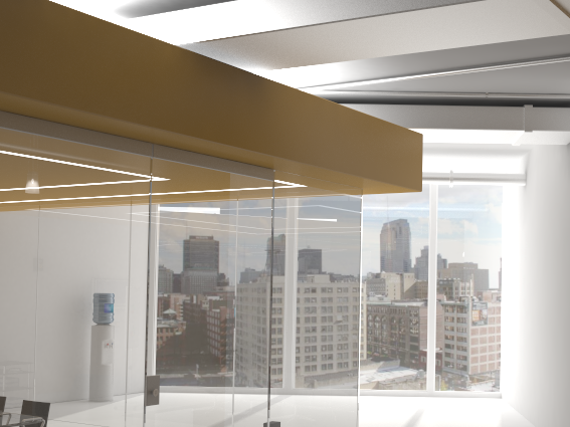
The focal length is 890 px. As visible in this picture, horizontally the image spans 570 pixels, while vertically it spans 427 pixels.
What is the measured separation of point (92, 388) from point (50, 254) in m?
1.12

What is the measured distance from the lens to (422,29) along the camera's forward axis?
6.67 meters

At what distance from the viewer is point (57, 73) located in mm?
6304

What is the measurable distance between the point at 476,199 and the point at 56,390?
12.4 meters

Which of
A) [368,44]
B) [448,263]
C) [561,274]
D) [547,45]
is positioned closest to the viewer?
[368,44]

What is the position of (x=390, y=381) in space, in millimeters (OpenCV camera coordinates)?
(2104, 3356, 17575)

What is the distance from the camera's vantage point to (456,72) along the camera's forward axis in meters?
9.60

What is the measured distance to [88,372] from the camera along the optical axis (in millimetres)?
7065

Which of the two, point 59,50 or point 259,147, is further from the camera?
point 259,147

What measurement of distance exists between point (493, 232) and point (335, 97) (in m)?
7.48

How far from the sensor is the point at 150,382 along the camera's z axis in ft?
24.9

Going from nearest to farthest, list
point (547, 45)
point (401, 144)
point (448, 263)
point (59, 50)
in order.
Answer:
point (59, 50) < point (547, 45) < point (401, 144) < point (448, 263)

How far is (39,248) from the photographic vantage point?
674 centimetres

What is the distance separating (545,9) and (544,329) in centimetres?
800

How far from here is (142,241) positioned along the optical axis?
7.58 meters

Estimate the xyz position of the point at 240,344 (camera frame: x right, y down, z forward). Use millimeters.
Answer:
(-421, 1255, 8579)

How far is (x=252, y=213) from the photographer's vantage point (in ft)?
28.9

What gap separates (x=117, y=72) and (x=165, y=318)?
220 cm

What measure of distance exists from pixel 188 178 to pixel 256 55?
49.5 inches

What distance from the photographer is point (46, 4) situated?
20.5ft

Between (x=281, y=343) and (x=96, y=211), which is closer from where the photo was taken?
(x=96, y=211)

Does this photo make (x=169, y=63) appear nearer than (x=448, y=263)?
Yes

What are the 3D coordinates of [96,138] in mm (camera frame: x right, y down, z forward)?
(-1469, -584, 7216)
